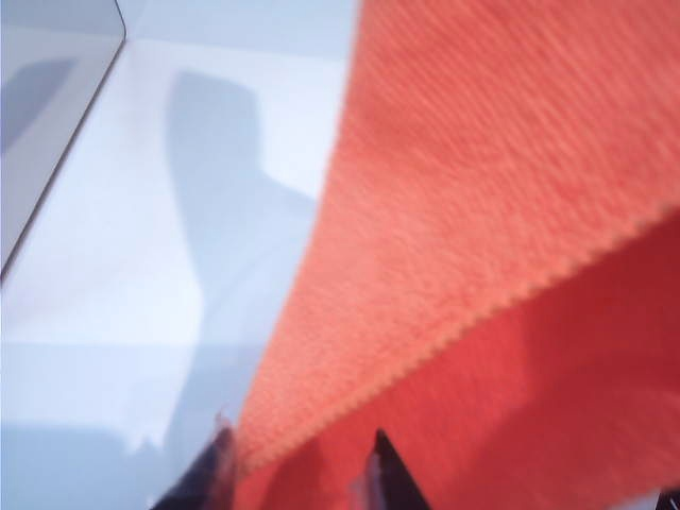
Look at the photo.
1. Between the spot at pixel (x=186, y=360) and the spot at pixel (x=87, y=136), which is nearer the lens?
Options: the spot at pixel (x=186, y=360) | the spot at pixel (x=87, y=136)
the spot at pixel (x=186, y=360)
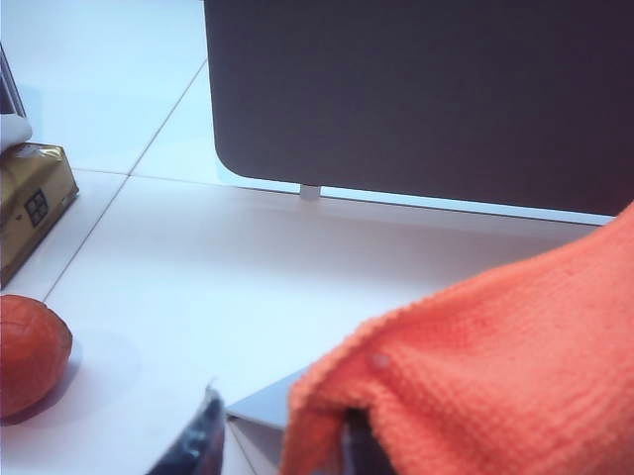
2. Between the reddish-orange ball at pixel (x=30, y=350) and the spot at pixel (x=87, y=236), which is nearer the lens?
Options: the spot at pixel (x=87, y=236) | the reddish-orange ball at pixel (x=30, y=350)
the reddish-orange ball at pixel (x=30, y=350)
